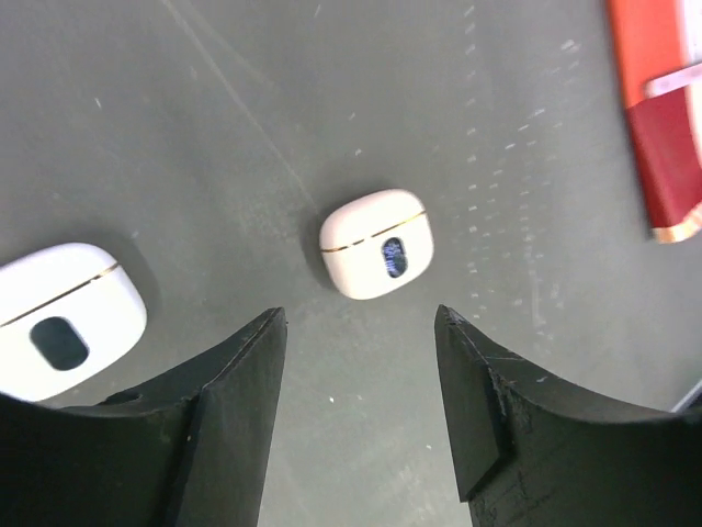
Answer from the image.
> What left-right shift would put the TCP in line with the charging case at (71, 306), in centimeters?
left: 9.5 centimeters
